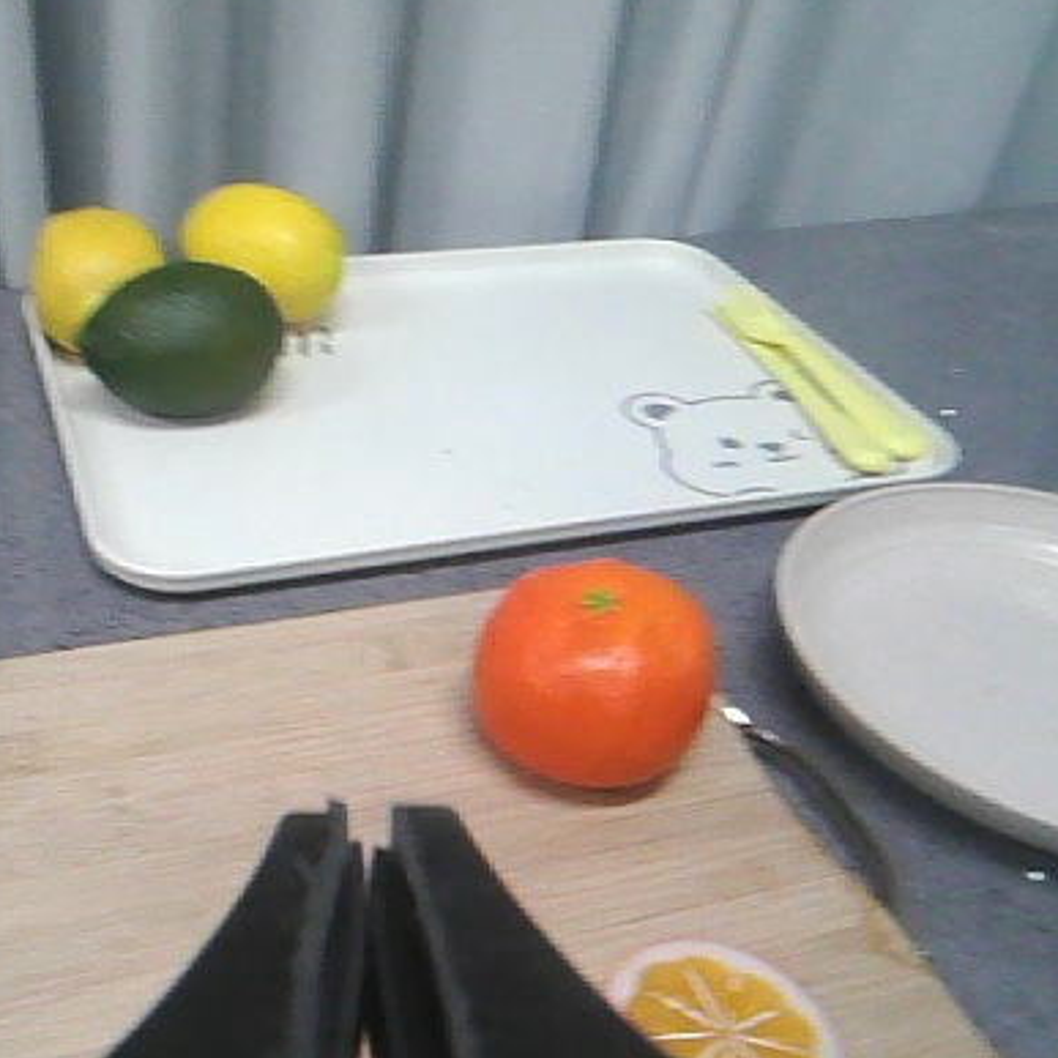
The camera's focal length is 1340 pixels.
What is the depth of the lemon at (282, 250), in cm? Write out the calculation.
Actual span ≈ 7.6 cm
Edges: (203, 198), (338, 287)
Span in pixels = √((338 − 203)² + (287 − 198)²) = 162 px
Distance from the camera = focal length × actual span ÷ span in pixels = 1340 × 7.6 ÷ 162 = 62.9 cm
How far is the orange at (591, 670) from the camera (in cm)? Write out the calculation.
Actual span ≈ 6.6 cm
Edges: (483, 635), (706, 709)
Span in pixels = √((706 − 483)² + (709 − 635)²) = 235 px
Distance from the camera = focal length × actual span ÷ span in pixels = 1340 × 6.6 ÷ 235 = 37.6 cm
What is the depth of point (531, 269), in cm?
74.3
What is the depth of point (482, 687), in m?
0.39
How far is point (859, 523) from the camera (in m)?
0.53
